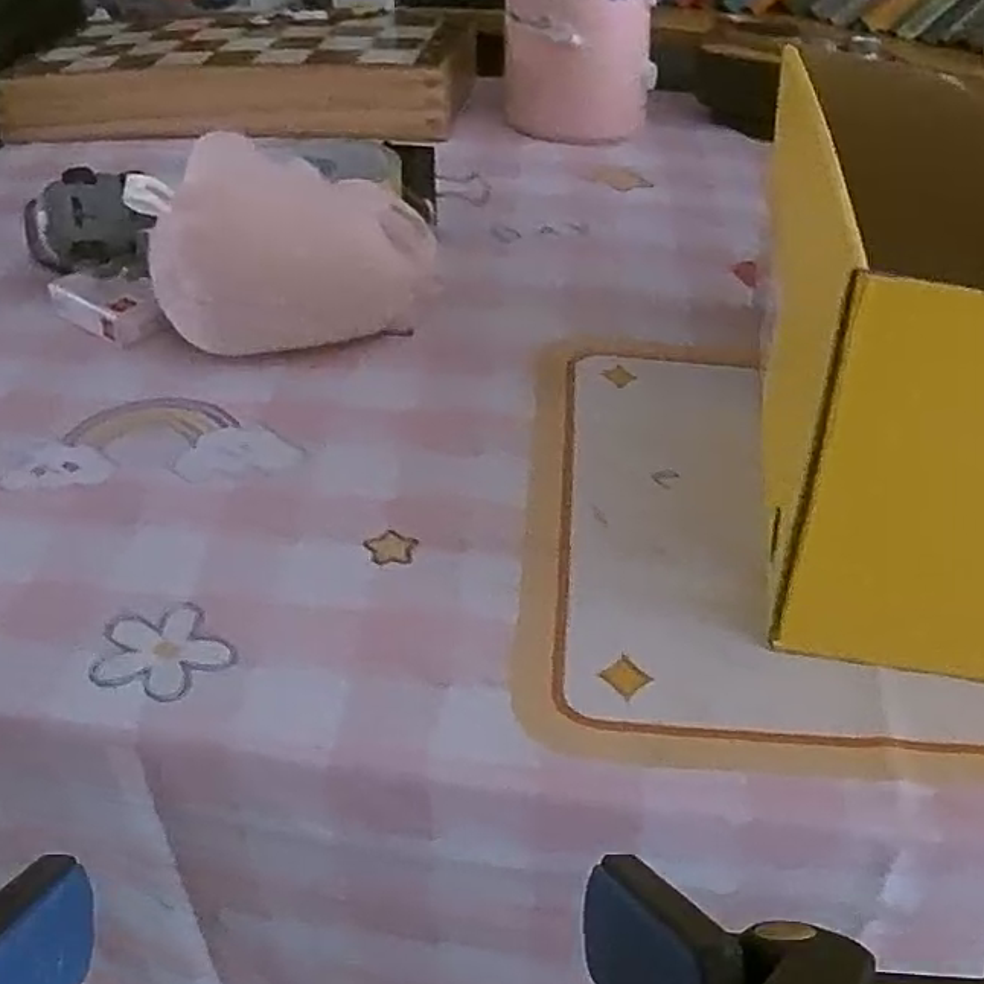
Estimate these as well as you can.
Lengthwise, the pink plush toy seen at 267,256 comes in at around 10 cm.
In reality, the pink plush toy seen at 267,256 is 7 cm wide.
